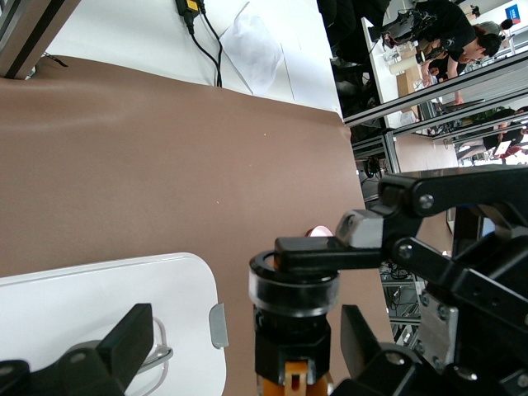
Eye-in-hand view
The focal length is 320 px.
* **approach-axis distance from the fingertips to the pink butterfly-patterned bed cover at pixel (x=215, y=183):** Not in view.
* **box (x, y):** (x=108, y=301)
